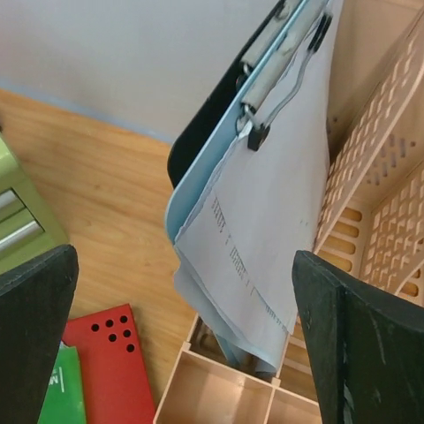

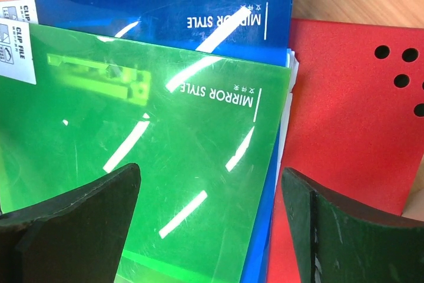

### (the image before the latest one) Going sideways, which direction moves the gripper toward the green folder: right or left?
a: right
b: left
b

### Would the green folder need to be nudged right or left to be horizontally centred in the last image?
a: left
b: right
b

